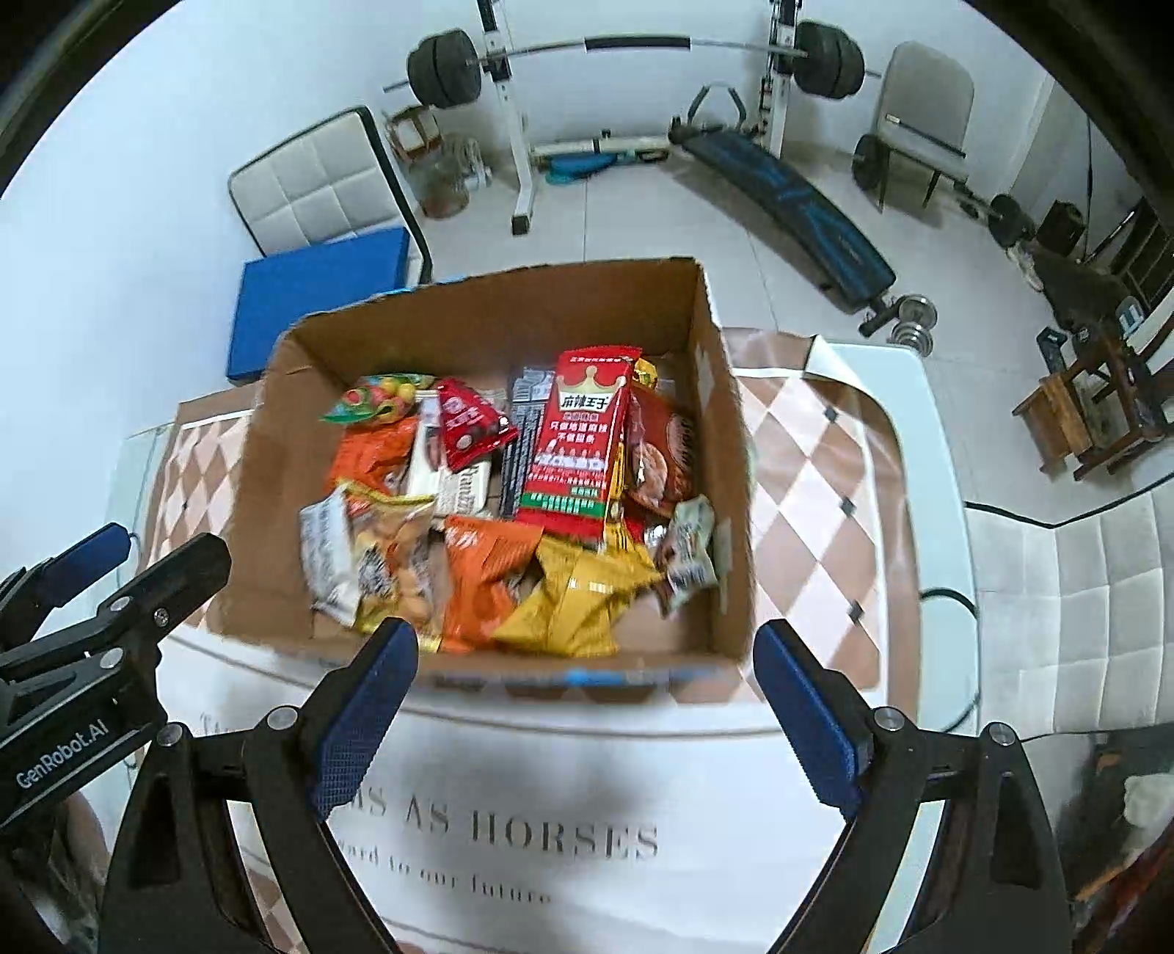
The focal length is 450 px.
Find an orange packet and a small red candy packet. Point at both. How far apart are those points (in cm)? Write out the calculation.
Orange packet: at (486, 551), depth: about 30.8 cm
Small red candy packet: at (475, 428), depth: about 34.1 cm
Offset across the image: about 9.2 cm
Depth offset = 34.1 - 30.8 = 3.3 cm
Straight-line distance = sqrt(offset across the image^2 + depth offset^2) = sqrt(9.2^2 + 3.3^2) = 9.8 cm
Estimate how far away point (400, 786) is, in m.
0.306
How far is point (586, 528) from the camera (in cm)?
30.3
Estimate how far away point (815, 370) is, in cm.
36.1
